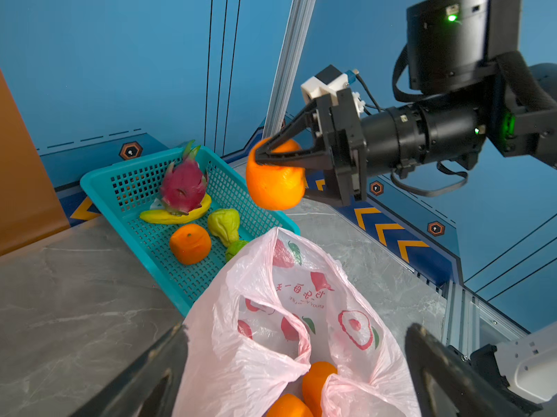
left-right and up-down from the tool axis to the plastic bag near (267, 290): 1.3 inches left and 5.1 inches down
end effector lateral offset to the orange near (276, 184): 0.7 inches left
